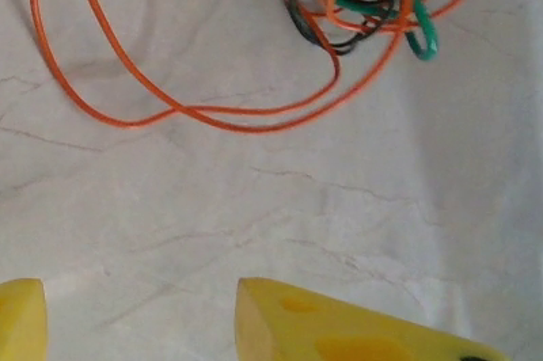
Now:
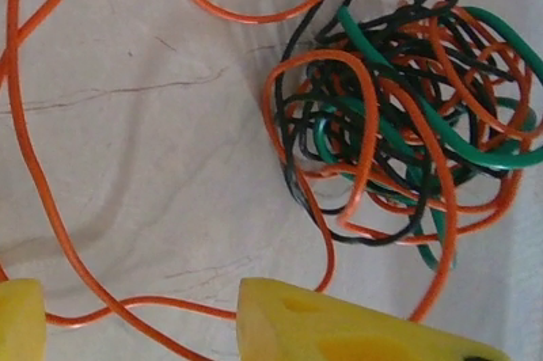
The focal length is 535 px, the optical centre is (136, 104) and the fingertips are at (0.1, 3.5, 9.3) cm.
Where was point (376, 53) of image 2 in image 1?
out of view
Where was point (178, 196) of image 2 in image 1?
[200, 31]
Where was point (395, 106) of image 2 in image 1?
out of view
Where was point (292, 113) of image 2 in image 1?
out of view
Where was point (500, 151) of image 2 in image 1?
out of view
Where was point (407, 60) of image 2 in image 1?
out of view
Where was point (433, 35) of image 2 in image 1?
out of view
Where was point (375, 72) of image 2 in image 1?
out of view
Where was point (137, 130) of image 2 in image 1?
out of view
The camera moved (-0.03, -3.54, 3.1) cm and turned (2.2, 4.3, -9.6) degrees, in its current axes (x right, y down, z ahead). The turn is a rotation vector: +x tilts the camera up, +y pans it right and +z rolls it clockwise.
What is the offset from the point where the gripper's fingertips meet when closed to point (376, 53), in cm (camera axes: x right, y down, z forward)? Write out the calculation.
Same point in image 1: out of view, so can't triangulate
Depth by eye ≈ 12.7 cm
Right of the camera = (x - centre x) · depth / focal length = (376 - 136) · 12.7 / 535 = 5.7 cm
Down from the camera = (y - centre y) · depth / focal length = (53 - 104) · 12.7 / 535 = -1.2 cm
Offset = (right, down, depth) - fingertips = (5.7, -1.2, 12.7) - (0.1, 3.5, 9.3) = (5.6, -4.7, 3.4) cm
Between the fingers? no
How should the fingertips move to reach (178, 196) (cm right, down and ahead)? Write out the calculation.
Same point in image 1: (200, 31)
Lens distortion: small
Without the rotation = (200, 31) rotated by (-2.2, -4.3, 9.6) degrees = (169, 60)
Shift in y = 60 - 196 = -136 px
Pixels from centre = 60 - 104 = -44 px
Depth = (focal length · move down - pixels from centre · move ahead) / shift = (535 · (-3.54) - (-44) · 3.1) / (-136) = (-1893.9 - (-136.4)) / (-136) = -1757.5 / (-136) = 12.9 cm
Right of the camera = (x - centre x) · depth / focal length = (178 - 136) · 12.9 / 535 = 1.0 cm
Down from the camera = (y - centre y) · depth / focal length = (196 - 104) · 12.9 / 535 = 2.2 cm
Offset = (right, down, depth) - fingertips = (1.0, 2.2, 12.9) - (0.1, 3.5, 9.3) = (0.9, -1.3, 3.6) cm
Between the fingers? no
